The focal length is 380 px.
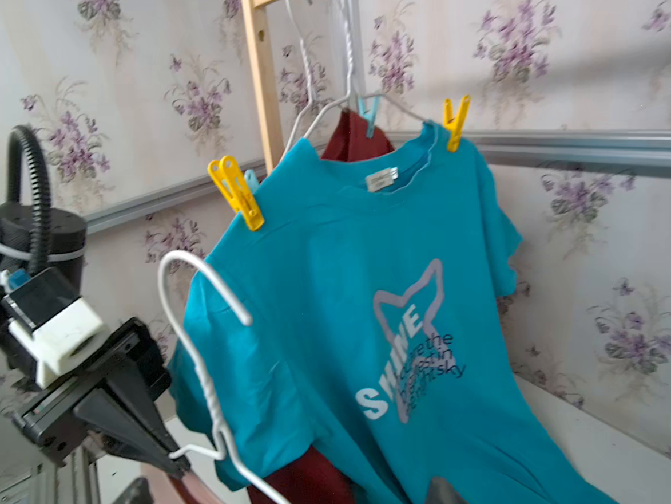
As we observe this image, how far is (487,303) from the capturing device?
1.704 ft

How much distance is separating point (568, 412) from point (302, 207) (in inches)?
22.36

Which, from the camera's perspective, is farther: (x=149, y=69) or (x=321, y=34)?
(x=321, y=34)

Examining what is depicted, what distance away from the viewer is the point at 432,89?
28.75 inches

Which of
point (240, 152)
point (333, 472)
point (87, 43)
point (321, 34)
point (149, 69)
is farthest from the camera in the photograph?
point (321, 34)

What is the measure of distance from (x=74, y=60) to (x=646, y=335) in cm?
90.5

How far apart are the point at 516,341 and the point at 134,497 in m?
0.765

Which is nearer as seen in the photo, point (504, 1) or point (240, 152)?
point (504, 1)

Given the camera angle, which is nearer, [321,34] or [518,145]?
[518,145]

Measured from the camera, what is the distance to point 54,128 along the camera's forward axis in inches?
22.05

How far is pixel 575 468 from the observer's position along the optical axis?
0.560 m

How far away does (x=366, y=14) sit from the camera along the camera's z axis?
2.575ft

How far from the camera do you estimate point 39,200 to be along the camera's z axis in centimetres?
22.0

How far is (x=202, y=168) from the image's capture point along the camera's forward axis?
71.1cm

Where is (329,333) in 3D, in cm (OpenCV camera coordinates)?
(-0.7, 7.2, 36.4)

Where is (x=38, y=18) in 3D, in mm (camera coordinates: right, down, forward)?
(-431, -315, 524)

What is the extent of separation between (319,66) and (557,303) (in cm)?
59.7

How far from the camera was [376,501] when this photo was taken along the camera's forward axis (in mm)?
397

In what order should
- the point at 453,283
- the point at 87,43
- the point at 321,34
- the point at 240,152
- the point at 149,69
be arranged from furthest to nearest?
the point at 321,34, the point at 240,152, the point at 149,69, the point at 87,43, the point at 453,283

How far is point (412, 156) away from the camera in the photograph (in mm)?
440

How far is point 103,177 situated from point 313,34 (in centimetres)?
47.8

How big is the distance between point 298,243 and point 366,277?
3.29 inches

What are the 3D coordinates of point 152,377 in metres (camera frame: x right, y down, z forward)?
(-0.152, 0.097, 0.297)
